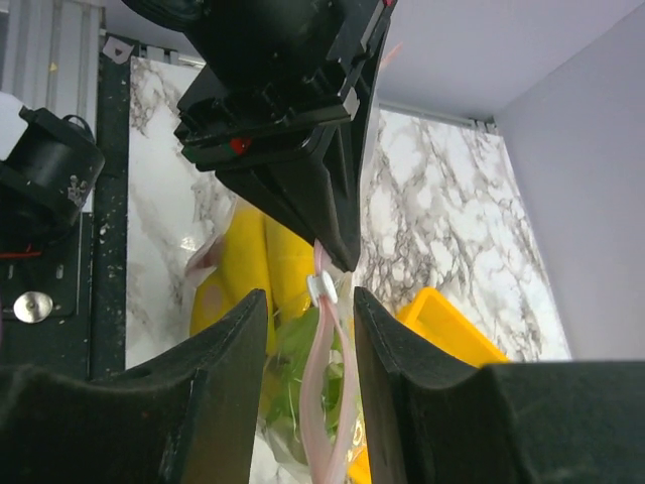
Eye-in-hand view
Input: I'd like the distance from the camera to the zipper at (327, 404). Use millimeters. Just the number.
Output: 181
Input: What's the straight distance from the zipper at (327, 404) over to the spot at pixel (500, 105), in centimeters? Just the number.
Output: 82.7
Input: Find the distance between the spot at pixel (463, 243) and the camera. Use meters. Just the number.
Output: 0.667
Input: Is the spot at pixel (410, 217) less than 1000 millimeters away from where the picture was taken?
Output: Yes.
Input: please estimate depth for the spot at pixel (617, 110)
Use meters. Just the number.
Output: 0.644
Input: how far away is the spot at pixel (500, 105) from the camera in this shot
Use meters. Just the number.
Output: 0.826
